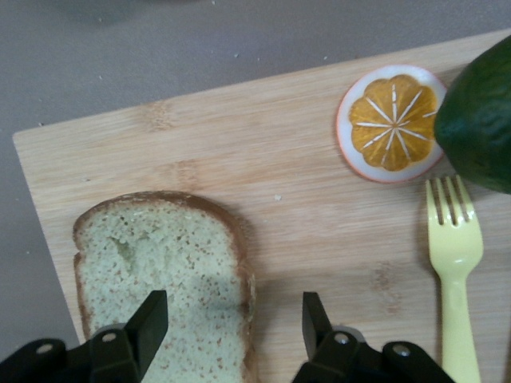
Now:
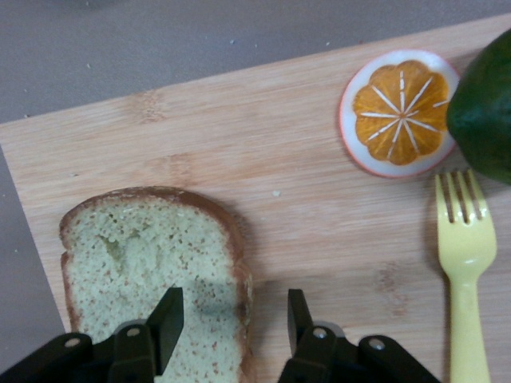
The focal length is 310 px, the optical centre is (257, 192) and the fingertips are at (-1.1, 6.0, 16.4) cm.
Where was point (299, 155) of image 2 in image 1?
[299, 161]
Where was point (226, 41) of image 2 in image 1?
[230, 54]
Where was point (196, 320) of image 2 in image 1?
[201, 317]
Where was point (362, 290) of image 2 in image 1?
[358, 289]
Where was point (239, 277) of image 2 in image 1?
[242, 276]
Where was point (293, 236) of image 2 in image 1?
[293, 238]
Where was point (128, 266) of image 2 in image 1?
[137, 266]
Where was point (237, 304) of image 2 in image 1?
[240, 302]
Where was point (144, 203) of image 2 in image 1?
[154, 206]
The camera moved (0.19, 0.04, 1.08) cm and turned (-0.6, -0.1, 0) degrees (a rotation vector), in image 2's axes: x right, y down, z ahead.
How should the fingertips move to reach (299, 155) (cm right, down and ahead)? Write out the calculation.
Match in image 1: (299, 161)
Lens distortion: small
With the camera's turn undone = (299, 161) rotated by (0.6, 0.1, 0) degrees = (300, 158)
Disparity in y = 158 - 155 = 3 px, too small to triangulate
Depth by eye ~ 15.8 cm
Right of the camera = (x - centre x) * depth / focal length = (299 - 257) * 15.8 / 310 = 2.1 cm
Down from the camera = (y - centre y) * depth / focal length = (155 - 192) * 15.8 / 310 = -1.9 cm
Offset = (right, down, depth) - fingertips = (2.1, -1.9, 15.8) - (-1.1, 6.0, 16.4) = (3.2, -7.9, -0.6) cm
Between the fingers? no
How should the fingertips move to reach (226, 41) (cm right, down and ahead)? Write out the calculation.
Match in image 1: (230, 54)
Lens distortion: small
With the camera's turn undone = (230, 54) rotated by (0.6, 0.1, 0) degrees = (230, 50)
Disparity in y = 50 - 41 = 9 px, too small to triangulate
Depth by eye ~ 16.5 cm
Right of the camera ~ -1.7 cm
Down from the camera ~ -8.2 cm
Offset = (right, down, depth) - fingertips = (-1.7, -8.2, 16.5) - (-1.1, 6.0, 16.4) = (-0.6, -14.2, 0.1) cm
Between the fingers? no
